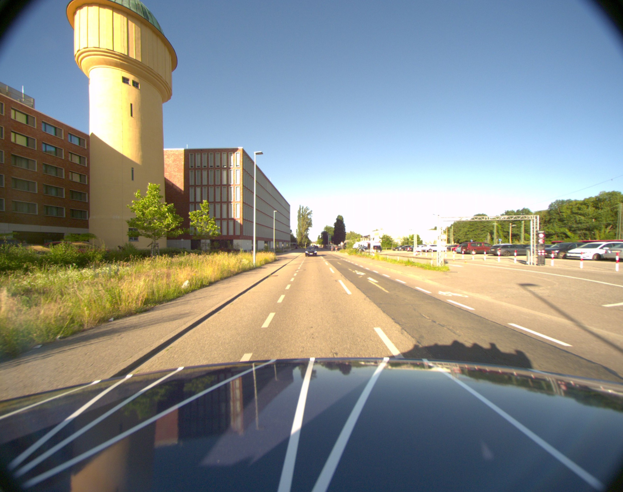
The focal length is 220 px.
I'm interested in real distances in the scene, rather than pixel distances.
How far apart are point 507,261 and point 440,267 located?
34.3 feet

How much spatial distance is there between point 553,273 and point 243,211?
42.8 metres

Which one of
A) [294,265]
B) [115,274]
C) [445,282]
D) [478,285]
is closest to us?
[115,274]

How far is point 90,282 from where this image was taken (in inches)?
308

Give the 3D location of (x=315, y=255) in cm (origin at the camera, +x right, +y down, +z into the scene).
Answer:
(53, 112, 3768)

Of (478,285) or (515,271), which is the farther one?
(515,271)

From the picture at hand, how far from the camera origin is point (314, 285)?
31.5 feet

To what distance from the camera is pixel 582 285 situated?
893 centimetres

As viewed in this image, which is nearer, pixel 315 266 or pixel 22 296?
pixel 22 296

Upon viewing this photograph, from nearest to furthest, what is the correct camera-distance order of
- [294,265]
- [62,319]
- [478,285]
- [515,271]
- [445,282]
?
[62,319] < [478,285] < [445,282] < [515,271] < [294,265]

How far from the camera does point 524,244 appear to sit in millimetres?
46293

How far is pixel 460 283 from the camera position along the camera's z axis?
10.4 m

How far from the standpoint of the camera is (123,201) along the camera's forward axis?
2985 centimetres

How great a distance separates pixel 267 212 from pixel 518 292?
59.2m

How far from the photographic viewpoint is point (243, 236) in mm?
44165

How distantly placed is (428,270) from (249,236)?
129ft

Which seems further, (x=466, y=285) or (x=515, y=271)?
(x=515, y=271)

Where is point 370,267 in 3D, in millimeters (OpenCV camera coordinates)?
(4797, 1628, 18173)

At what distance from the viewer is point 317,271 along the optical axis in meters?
15.0

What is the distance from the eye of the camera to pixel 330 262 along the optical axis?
22426 mm

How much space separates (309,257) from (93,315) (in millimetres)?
29397

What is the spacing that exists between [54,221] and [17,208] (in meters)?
7.13

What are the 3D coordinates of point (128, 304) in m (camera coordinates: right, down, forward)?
(-4.41, 1.35, 5.25)
